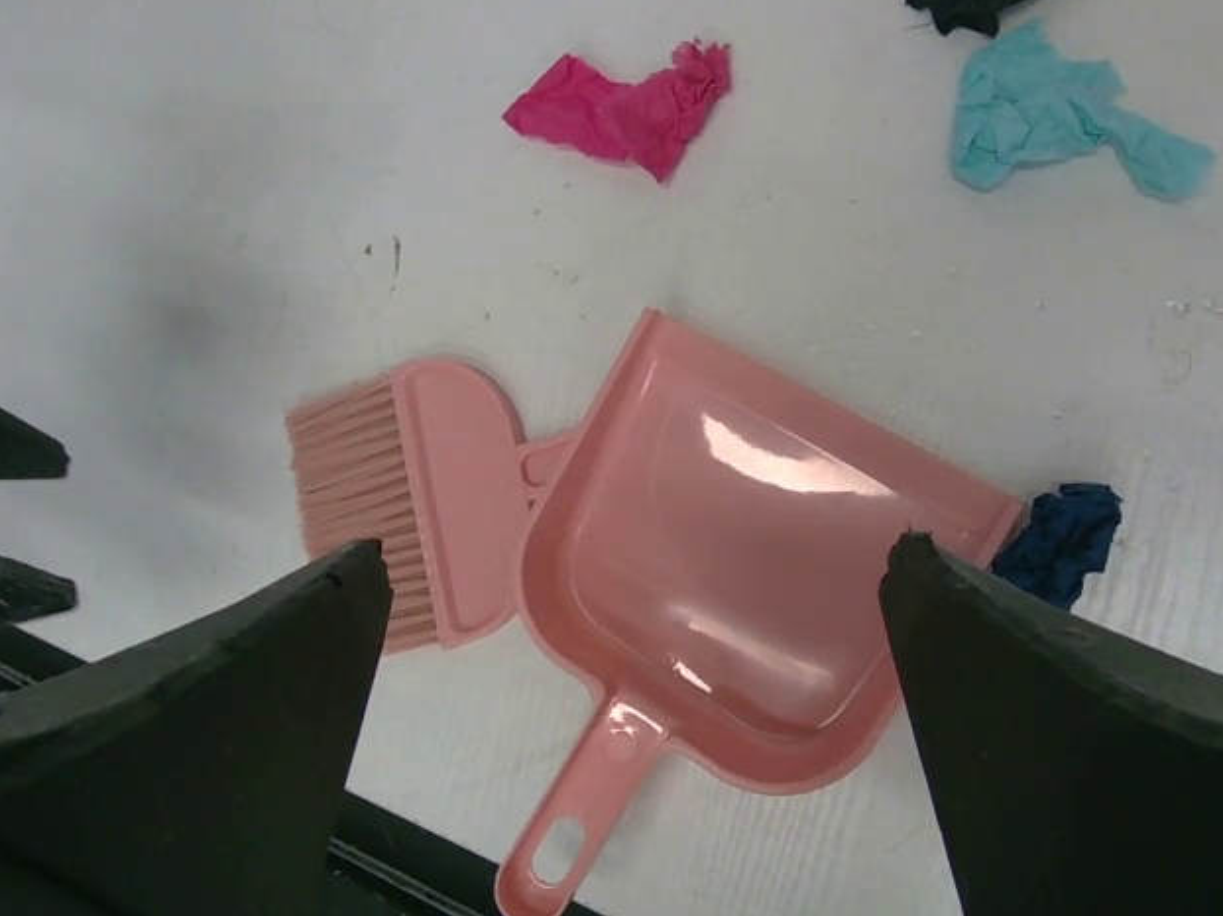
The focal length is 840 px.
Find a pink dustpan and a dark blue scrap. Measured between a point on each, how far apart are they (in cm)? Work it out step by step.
Pink dustpan: at (730, 506), depth ~ 30.9 cm
Dark blue scrap: at (1060, 547), depth ~ 25.8 cm
Gap across the image ~ 9.7 cm
Depth gap = 30.9 - 25.8 = 5.1 cm
Total distance = sqrt(gap across the image**2 + depth gap**2) = sqrt(9.7**2 + 5.1**2) = 11.0 cm
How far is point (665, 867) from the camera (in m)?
0.31
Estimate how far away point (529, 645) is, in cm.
33.5
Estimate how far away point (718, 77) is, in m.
0.32
